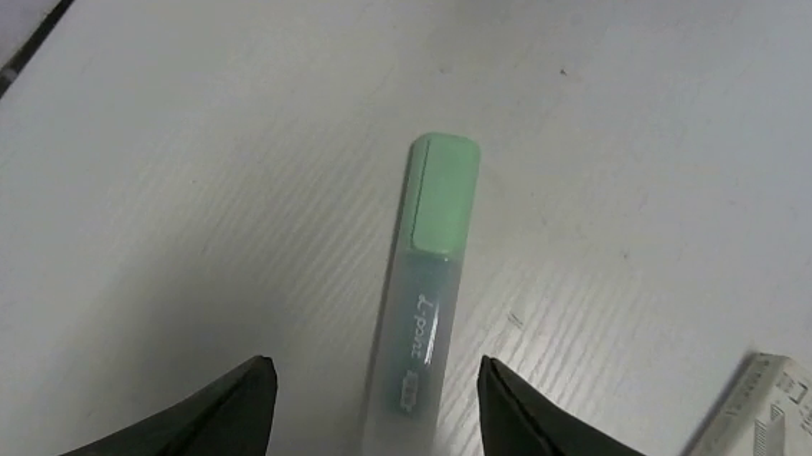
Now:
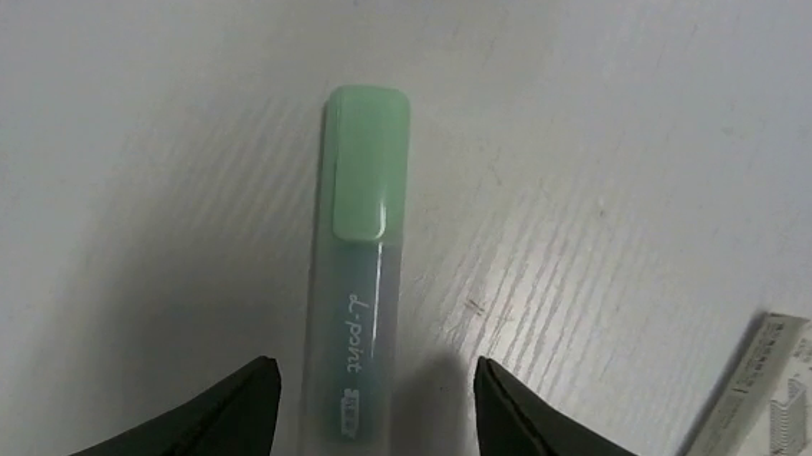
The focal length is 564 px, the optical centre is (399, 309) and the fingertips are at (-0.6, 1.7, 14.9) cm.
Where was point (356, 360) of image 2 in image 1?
[419, 348]
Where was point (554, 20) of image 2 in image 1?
[598, 101]
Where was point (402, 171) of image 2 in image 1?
[469, 203]
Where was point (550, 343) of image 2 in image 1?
[574, 357]
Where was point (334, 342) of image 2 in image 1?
[403, 331]
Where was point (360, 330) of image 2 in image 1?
[425, 324]
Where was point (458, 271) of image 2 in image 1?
[504, 290]
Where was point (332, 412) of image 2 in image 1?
[394, 388]
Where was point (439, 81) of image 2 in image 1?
[504, 138]
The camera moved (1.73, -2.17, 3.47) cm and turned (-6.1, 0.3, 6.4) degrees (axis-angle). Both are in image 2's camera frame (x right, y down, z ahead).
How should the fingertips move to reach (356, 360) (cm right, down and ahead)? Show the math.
In image 1: (419, 348)
Lens distortion: small
With the camera's turn undone = (419, 348) rotated by (6.1, -0.3, -6.4) degrees = (417, 286)
Parallax in y = 286 - 360 = -74 px
Pixels from centre = 286 - 309 = -23 px
Depth = (focal length * move down - pixels from centre * move ahead) / parallax = (564 * (-2.17) - (-23) * 3.47) / (-74) = (-1223.88 - (-79.81)) / (-74) = -1144.07 / (-74) = 15.5 cm
Right of the camera = (x - centre x) * depth / focal length = (356 - 399) * 15.5 / 564 = -1.2 cm
Down from the camera = (y - centre y) * depth / focal length = (360 - 309) * 15.5 / 564 = 1.4 cm
Offset = (right, down, depth) - fingertips = (-1.2, 1.4, 15.5) - (-0.6, 1.7, 14.9) = (-0.6, -0.3, 0.6) cm
If I closed now, would that point be between the fingertips? yes
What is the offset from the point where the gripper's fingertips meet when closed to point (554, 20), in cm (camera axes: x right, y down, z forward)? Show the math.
In image 1: (598, 101)
Lens distortion: small
With the camera's turn undone = (598, 101) rotated by (6.1, -0.3, -6.4) degrees = (575, 8)
Parallax in x = 575 - 554 = 21 px
Pixels from centre = 575 - 399 = 176 px
Depth = (focal length * move right - pixels from centre * move ahead) / parallax = (564 * 1.73 - 176 * 3.47) / 21 = (975.72 - 610.72) / 21 = 365 / 21 = 17.4 cm
Right of the camera = (x - centre x) * depth / focal length = (554 - 399) * 17.4 / 564 = 4.8 cm
Down from the camera = (y - centre y) * depth / focal length = (20 - 309) * 17.4 / 564 = -8.9 cm
Offset = (right, down, depth) - fingertips = (4.8, -8.9, 17.4) - (-0.6, 1.7, 14.9) = (5.4, -10.6, 2.5) cm
If I closed now, would that point be between the fingertips? no
